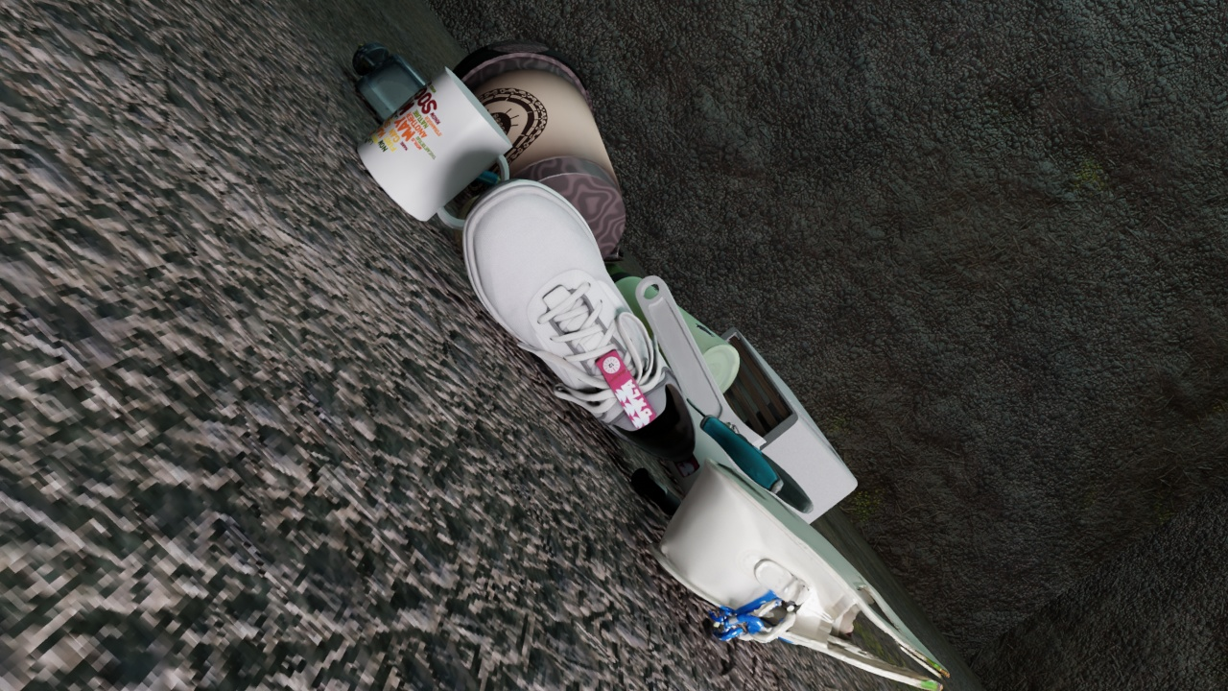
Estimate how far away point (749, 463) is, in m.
0.63
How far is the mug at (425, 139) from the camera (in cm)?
67.2
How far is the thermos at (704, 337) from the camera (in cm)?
104.2
